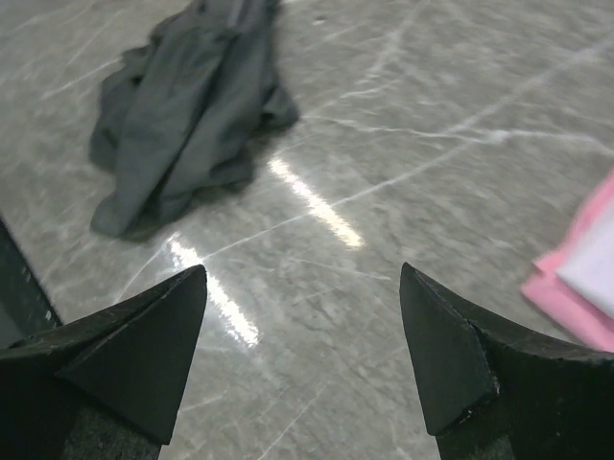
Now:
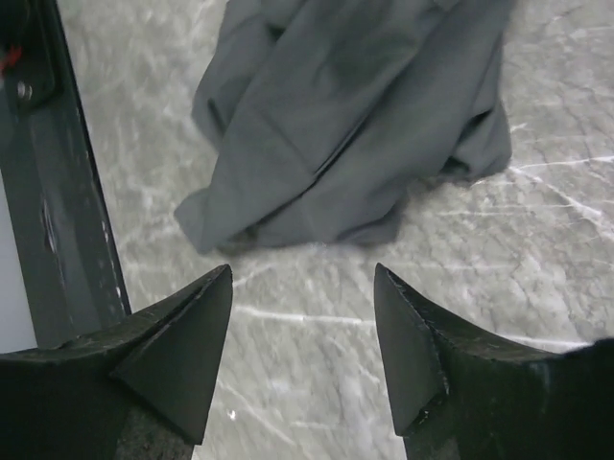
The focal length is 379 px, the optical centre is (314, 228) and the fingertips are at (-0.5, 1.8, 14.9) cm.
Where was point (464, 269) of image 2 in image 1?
[299, 178]
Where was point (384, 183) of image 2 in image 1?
[228, 131]
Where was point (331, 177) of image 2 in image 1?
[194, 138]
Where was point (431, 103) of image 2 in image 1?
[239, 84]
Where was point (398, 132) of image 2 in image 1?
[226, 102]
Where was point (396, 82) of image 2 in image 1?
[217, 77]
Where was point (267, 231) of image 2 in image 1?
[165, 195]
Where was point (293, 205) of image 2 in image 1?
[175, 166]
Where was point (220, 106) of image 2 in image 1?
[111, 129]
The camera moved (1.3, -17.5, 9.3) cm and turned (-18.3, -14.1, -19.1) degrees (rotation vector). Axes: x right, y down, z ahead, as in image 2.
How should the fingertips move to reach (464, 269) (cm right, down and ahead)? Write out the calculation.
Match in image 1: (299, 178)
Lens distortion: small
Corrected for the turn = (299, 178) rotated by (18.3, 14.1, 19.1) degrees = (438, 57)
Parallax in y = 57 - 269 = -212 px
Pixels from centre = 57 - 228 = -171 px
Depth = (focal length * move down - pixels from centre * move ahead) / parallax = (379 * (-17.5) - (-171) * 9.3) / (-212) = (-6632.5 - (-1590.3)) / (-212) = -5042.2 / (-212) = 23.8 cm
Right of the camera = (x - centre x) * depth / focal length = (464 - 314) * 23.8 / 379 = 9.4 cm
Down from the camera = (y - centre y) * depth / focal length = (269 - 228) * 23.8 / 379 = 2.6 cm
Offset = (right, down, depth) - fingertips = (9.4, 2.6, 23.8) - (-0.5, 1.8, 14.9) = (9.9, 0.8, 8.9) cm
Between the fingers? no
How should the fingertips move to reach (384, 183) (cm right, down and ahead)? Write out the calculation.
Match in image 1: (228, 131)
Lens distortion: small
Corrected for the turn = (228, 131) rotated by (18.3, 14.1, 19.1) degrees = (379, -21)
Parallax in y = -21 - 183 = -204 px
Pixels from centre = -21 - 228 = -249 px
Depth = (focal length * move down - pixels from centre * move ahead) / parallax = (379 * (-17.5) - (-249) * 9.3) / (-204) = (-6632.5 - (-2315.7)) / (-204) = -4316.8 / (-204) = 21.2 cm
Right of the camera = (x - centre x) * depth / focal length = (384 - 314) * 21.2 / 379 = 3.9 cm
Down from the camera = (y - centre y) * depth / focal length = (183 - 228) * 21.2 / 379 = -2.5 cm
Offset = (right, down, depth) - fingertips = (3.9, -2.5, 21.2) - (-0.5, 1.8, 14.9) = (4.4, -4.3, 6.3) cm
Between the fingers? no
